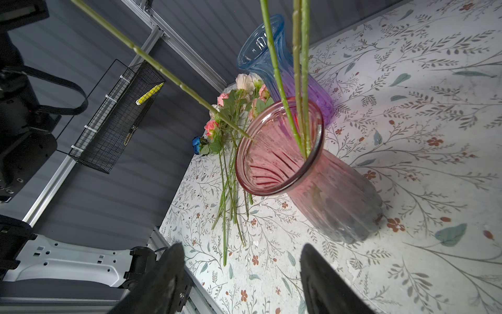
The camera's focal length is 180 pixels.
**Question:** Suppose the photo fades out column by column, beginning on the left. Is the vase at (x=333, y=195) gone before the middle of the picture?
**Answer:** no

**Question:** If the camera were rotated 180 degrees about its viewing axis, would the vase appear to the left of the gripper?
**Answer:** yes

